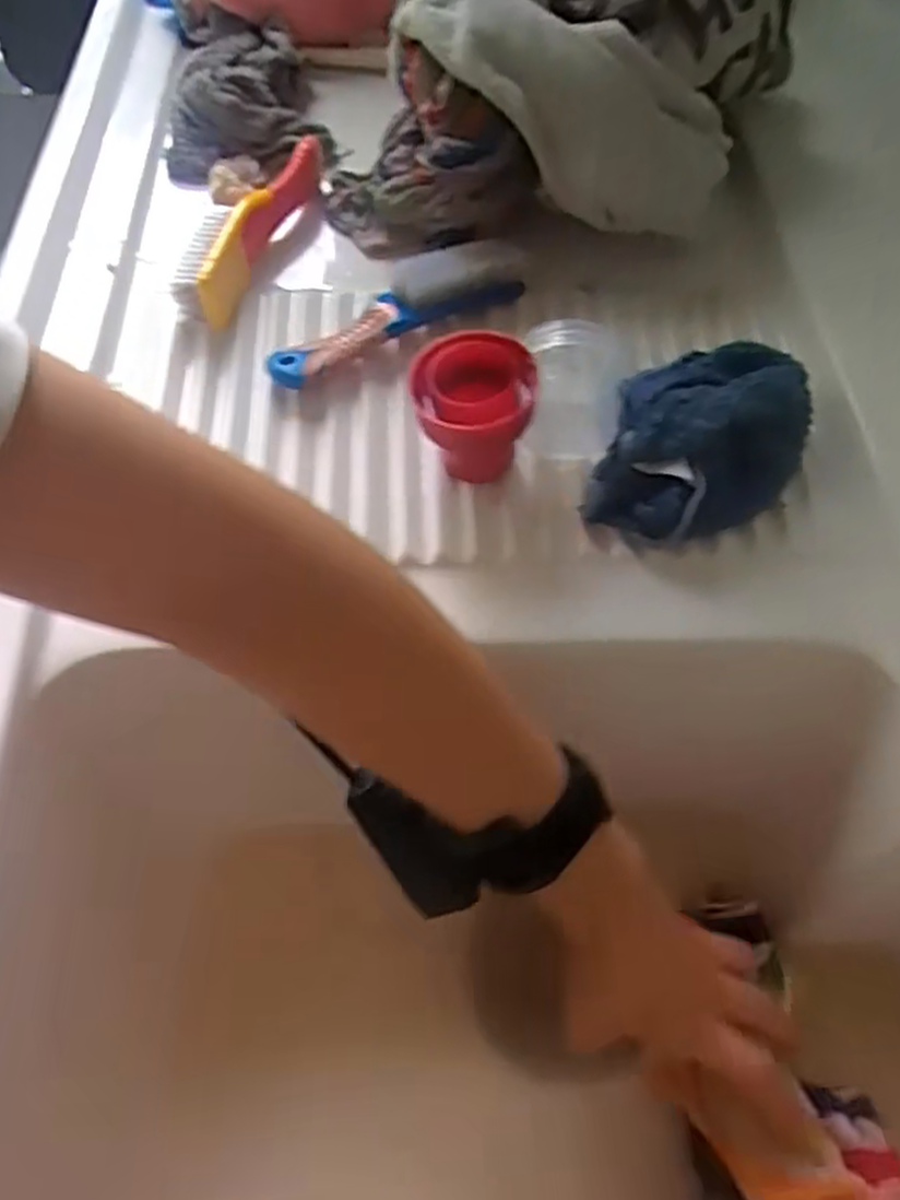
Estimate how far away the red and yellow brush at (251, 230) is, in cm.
48.6
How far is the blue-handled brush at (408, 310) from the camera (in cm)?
45.3
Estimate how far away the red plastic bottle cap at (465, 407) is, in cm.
38.8
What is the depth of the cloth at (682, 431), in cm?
41.6
